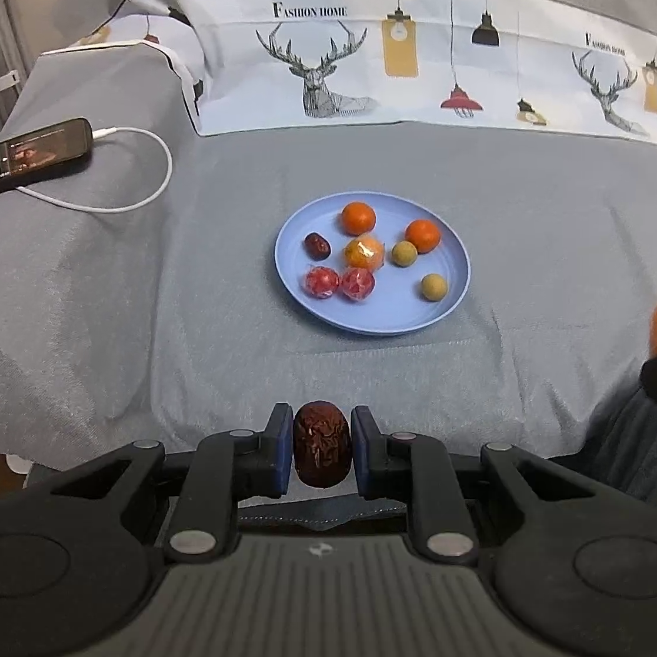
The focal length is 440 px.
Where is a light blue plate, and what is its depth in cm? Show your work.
Pixel: (394, 310)
Edges: (279, 232), (464, 294)
Size in pixels = sqrt((464 - 279)^2 + (294 - 232)^2) = 195 px
True size ≈ 20.1 cm
Distance from the camera = focal length * true size / size in pixels = 440 * 20.1 / 195 = 45.4 cm
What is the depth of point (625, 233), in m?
0.512
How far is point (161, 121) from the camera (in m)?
0.448
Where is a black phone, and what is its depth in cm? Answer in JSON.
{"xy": [44, 153], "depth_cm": 30.0}
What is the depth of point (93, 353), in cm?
26.8
